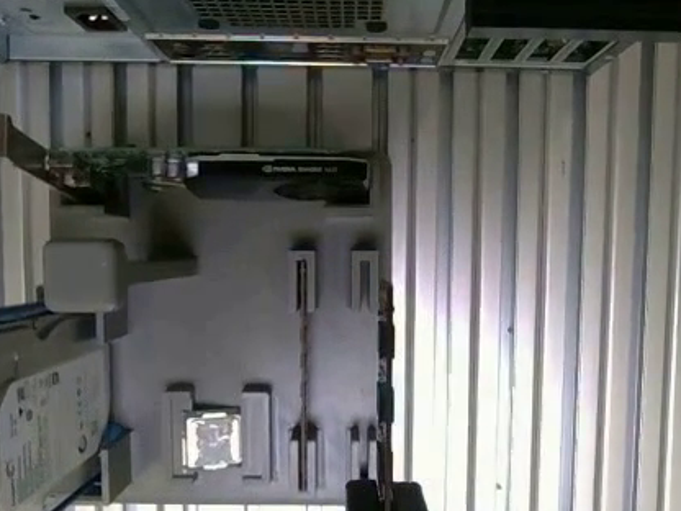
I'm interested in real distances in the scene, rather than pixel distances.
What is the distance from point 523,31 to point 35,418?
10.91 inches

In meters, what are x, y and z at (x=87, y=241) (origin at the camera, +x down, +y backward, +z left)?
(-0.005, -0.254, 0.099)

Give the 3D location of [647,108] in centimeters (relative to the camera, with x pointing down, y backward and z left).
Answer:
(-8.7, -39.1, -18.3)

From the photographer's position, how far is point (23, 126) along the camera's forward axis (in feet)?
1.30

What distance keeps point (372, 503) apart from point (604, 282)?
29.5 cm

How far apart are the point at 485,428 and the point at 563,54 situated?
221 mm

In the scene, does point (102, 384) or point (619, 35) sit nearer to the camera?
point (619, 35)

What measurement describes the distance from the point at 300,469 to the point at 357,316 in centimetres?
9.7

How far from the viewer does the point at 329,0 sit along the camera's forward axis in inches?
11.47

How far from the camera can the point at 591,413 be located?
0.40m

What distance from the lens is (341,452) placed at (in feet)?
1.28

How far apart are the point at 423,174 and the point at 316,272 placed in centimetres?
8.7

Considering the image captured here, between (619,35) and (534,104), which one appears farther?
(534,104)

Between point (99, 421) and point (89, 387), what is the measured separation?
2.6 cm

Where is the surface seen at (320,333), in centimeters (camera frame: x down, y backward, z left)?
(4.7, -39.0, 1.2)

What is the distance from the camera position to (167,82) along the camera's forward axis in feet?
1.29

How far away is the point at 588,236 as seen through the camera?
39.3 cm

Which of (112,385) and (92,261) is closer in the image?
(92,261)

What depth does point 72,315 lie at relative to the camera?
13.58 inches

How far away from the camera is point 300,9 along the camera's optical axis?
0.987ft

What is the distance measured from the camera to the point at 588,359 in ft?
1.30
